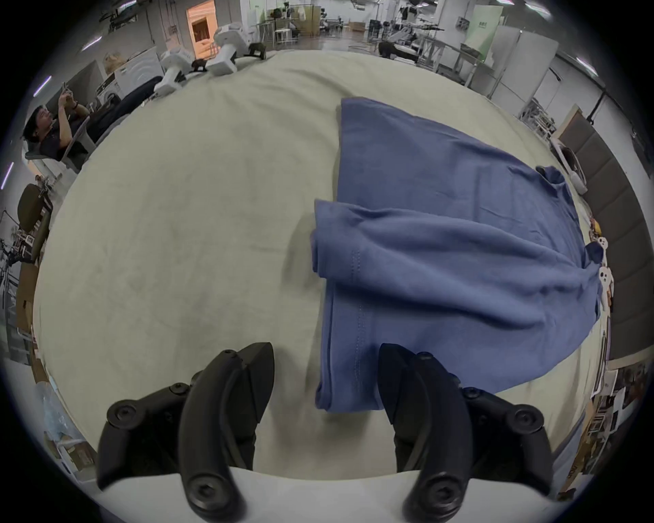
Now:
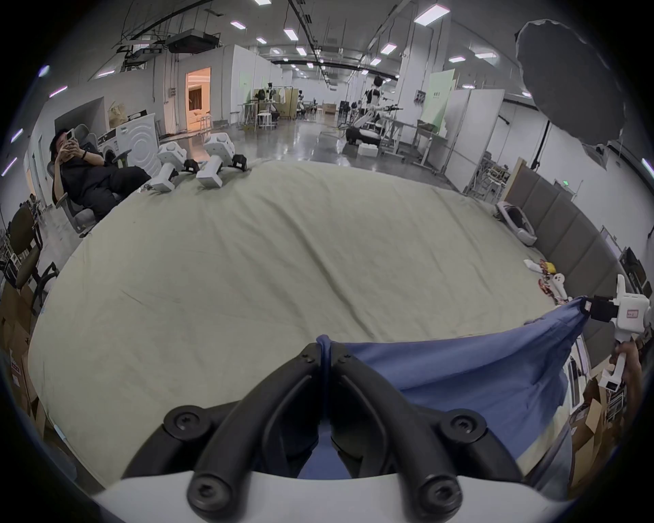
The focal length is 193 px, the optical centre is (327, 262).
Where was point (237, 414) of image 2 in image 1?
on the gripper
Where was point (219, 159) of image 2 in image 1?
[233, 47]
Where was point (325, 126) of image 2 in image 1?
[354, 41]
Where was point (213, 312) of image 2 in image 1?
[207, 161]
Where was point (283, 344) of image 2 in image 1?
[311, 188]
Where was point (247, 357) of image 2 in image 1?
[247, 208]
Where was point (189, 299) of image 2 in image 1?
[179, 158]
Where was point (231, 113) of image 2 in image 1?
[244, 35]
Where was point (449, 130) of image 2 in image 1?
[496, 61]
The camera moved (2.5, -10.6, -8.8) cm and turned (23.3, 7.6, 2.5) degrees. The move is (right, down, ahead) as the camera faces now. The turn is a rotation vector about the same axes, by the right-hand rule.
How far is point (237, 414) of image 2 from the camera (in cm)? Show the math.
In image 1: it moves with the camera, so can't triangulate
Estimated depth ≈ 4.7 cm
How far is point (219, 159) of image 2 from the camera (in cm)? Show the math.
In image 1: (233, 47)
Lens distortion: too large to triangulate
Estimated depth ≈ 54.6 cm
